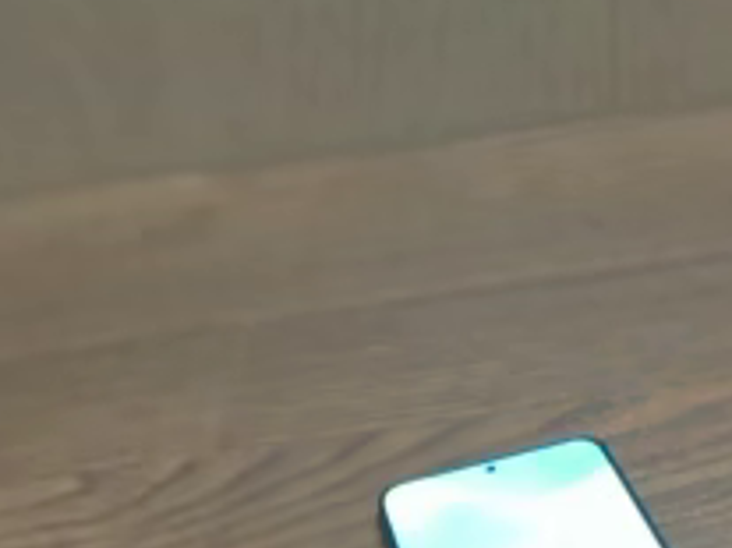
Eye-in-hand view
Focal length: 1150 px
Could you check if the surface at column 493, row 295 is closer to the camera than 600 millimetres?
Yes.

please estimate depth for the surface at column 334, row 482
Roughly 380 millimetres.

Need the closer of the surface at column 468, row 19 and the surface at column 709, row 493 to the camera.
The surface at column 709, row 493.

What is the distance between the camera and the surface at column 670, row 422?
Roughly 381 millimetres.

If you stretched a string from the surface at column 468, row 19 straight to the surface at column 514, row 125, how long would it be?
Roughly 62 millimetres.

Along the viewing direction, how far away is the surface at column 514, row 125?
Roughly 606 millimetres.

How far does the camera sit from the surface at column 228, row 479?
Roughly 390 millimetres.

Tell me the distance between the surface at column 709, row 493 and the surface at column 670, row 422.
Roughly 37 millimetres.

